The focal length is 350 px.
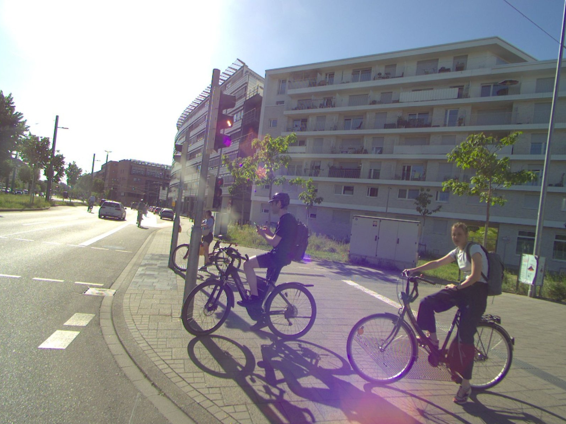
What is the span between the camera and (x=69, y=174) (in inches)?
1995

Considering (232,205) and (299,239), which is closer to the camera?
(299,239)

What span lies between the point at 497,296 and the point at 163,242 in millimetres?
13700

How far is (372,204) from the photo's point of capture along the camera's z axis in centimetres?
4033

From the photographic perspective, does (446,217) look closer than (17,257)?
No

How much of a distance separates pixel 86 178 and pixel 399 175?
175 feet

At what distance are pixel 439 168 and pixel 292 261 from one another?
37014 millimetres

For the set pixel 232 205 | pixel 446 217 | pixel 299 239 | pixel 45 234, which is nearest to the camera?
pixel 299 239

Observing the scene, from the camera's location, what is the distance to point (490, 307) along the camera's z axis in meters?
3.52

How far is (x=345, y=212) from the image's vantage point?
4255cm

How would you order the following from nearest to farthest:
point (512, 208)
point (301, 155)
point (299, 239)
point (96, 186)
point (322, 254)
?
1. point (299, 239)
2. point (322, 254)
3. point (512, 208)
4. point (301, 155)
5. point (96, 186)

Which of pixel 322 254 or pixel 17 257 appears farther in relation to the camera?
pixel 322 254

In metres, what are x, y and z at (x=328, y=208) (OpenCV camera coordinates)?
(5.58, -0.32, 43.47)

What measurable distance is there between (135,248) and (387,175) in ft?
107

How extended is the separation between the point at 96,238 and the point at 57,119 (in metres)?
32.7

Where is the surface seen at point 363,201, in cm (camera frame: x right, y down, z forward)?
(926, -112, 4089)

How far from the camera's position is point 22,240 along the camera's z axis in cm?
1021

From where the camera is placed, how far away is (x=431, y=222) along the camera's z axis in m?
37.6

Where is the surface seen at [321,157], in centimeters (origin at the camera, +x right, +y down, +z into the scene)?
(469, -642, 4327)

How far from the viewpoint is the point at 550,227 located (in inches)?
1271

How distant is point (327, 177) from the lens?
4280 centimetres

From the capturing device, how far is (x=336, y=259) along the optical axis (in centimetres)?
1449

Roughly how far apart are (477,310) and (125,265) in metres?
7.90
